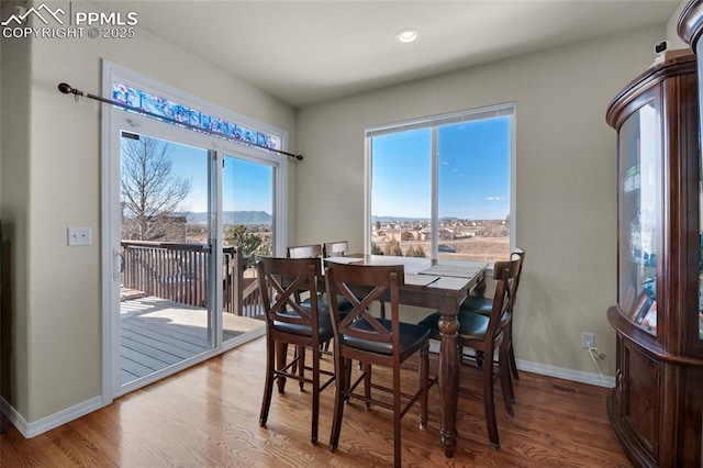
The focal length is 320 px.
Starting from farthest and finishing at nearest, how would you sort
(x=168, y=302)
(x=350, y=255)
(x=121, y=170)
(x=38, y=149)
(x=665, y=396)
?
(x=350, y=255)
(x=168, y=302)
(x=121, y=170)
(x=38, y=149)
(x=665, y=396)

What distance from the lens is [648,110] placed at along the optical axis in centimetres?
159

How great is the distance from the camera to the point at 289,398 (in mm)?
2264

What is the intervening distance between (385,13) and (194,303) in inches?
112

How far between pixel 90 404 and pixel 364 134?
10.5 feet

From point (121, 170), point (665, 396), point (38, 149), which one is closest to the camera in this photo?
point (665, 396)

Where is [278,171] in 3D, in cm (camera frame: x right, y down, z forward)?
(-86, -73, 374)

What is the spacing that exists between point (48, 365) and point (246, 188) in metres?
2.05

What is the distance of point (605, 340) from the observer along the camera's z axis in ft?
7.98

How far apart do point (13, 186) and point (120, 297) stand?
92 cm

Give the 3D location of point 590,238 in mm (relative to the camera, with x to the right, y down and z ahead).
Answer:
(1853, 38, 2467)

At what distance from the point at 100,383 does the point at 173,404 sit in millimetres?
502

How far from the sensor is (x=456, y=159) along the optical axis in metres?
3.07

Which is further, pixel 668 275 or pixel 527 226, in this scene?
pixel 527 226

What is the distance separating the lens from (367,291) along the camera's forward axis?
191 centimetres

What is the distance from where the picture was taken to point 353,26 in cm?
232

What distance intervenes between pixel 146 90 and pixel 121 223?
1023 mm

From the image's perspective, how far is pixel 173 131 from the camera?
2.58 m

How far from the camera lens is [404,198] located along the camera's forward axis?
334 cm

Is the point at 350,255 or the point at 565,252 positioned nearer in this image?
the point at 565,252

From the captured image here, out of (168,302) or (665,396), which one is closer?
(665,396)

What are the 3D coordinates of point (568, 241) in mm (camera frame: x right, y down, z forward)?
(1732, 57, 2539)

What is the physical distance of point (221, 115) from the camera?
297 centimetres
